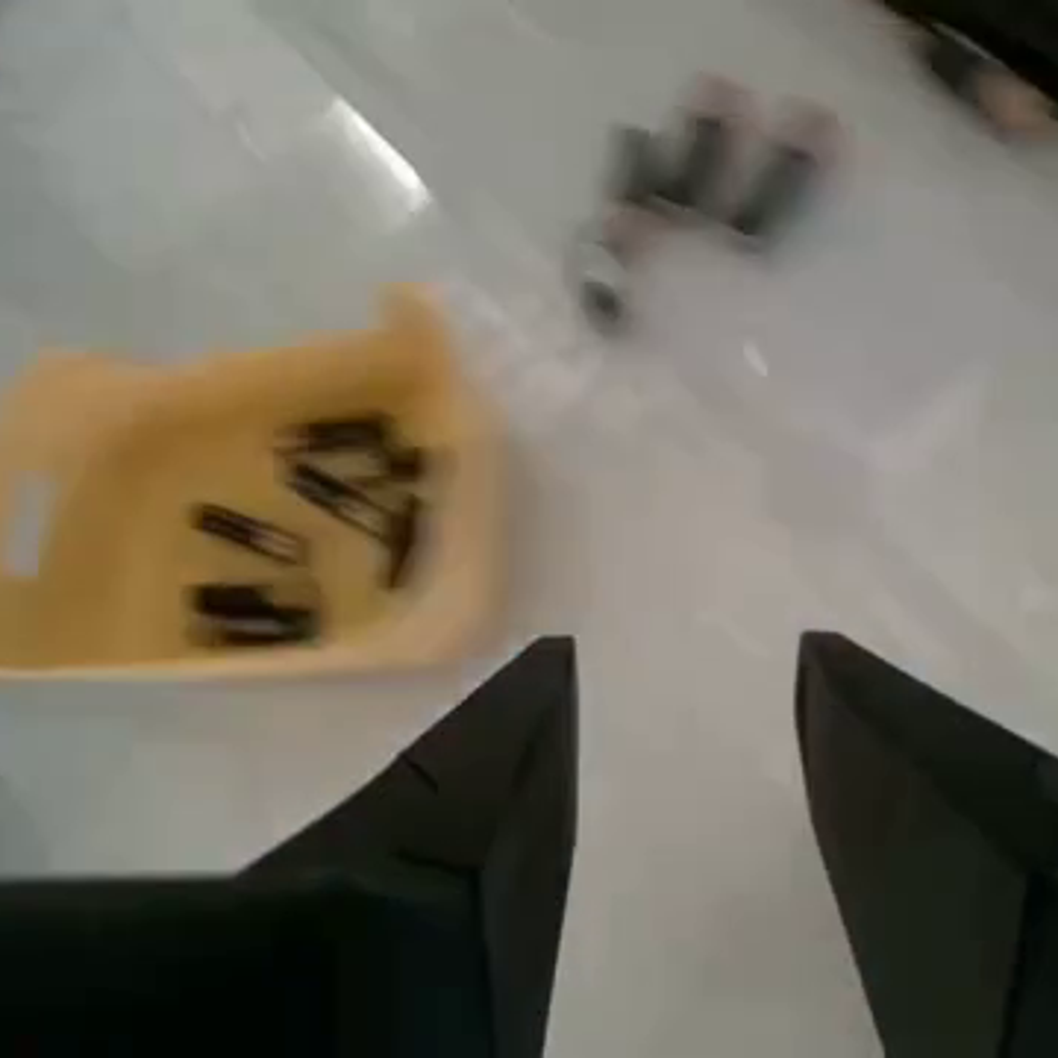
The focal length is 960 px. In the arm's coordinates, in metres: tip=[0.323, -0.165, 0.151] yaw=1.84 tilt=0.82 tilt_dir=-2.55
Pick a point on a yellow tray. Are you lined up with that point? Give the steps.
Yellow tray: pixel (121, 442)
Spot straight below the gripper: (829, 818)
Offset right in the image ≈ -0.210 m
Offset up in the image ≈ 0.119 m
Image right, in the arm's axes = (cos(yaw), sin(yaw)) = (cos(1.84), sin(1.84)) = (-0.266, 0.964)
Image up, in the arm's axes = (-sin(yaw), cos(yaw)) = (-0.964, -0.266)
Move = offset right * image right + offset up * image up = -0.210 * (-0.266, 0.964) + 0.119 * (-0.964, -0.266) = (-0.059, -0.234) m
Goal = tip + move = (0.323, -0.165) + (-0.059, -0.234) = (0.264, -0.399) m
Distance to move = sqrt((-0.059)^2 + (-0.234)^2) = 0.241 m
Lined up (within 0.02 m)? 0.241 >= 0.02, so no
